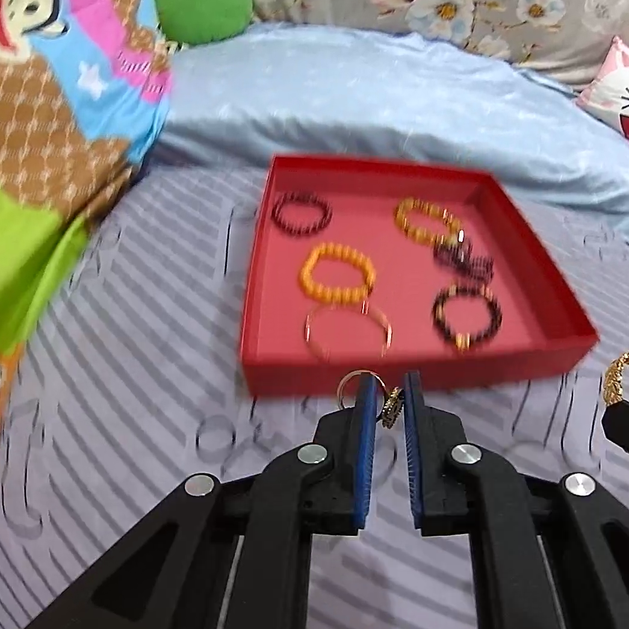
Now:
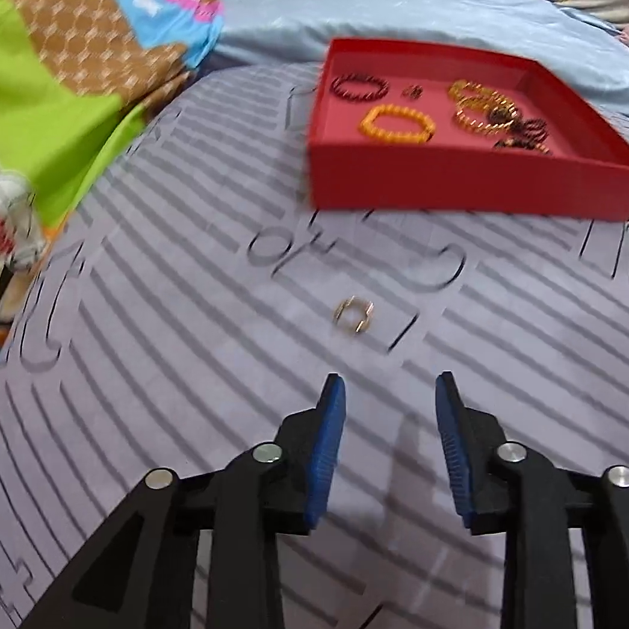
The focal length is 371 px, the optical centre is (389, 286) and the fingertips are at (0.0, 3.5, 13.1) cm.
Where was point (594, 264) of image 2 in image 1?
[526, 436]
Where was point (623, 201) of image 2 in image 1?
[563, 362]
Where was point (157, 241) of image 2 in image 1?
[108, 417]
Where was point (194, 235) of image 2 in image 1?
[141, 416]
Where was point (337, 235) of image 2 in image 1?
[276, 428]
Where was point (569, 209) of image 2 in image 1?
[507, 375]
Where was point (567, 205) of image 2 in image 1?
[506, 373]
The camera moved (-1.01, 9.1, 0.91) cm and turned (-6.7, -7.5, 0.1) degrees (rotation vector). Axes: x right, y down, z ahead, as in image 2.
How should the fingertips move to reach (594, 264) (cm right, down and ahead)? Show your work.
Same point in image 1: (526, 436)
Lens distortion: too large to triangulate
Estimated depth: about 21.7 cm
Right of the camera: about 13.6 cm
Down from the camera: about -1.5 cm
Offset = (right, down, depth) - fingertips = (13.6, -1.5, 21.7) - (0.0, 3.5, 13.1) = (13.6, -5.0, 8.6) cm
Would the fingertips close on that exact spot? no
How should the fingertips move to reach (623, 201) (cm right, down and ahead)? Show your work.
Same point in image 1: (563, 362)
Lens distortion: too large to triangulate
Estimated depth: about 22.7 cm
Right of the camera: about 17.1 cm
Down from the camera: about -6.2 cm
Offset = (right, down, depth) - fingertips = (17.1, -6.2, 22.7) - (0.0, 3.5, 13.1) = (17.1, -9.7, 9.6) cm
Would the fingertips close on that exact spot? no
